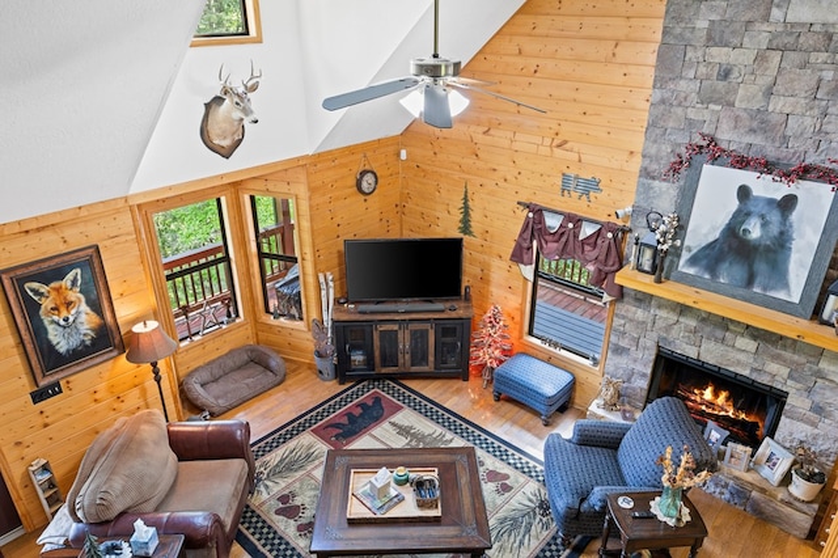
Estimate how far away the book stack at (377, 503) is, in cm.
429.3
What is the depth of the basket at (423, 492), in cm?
435.5
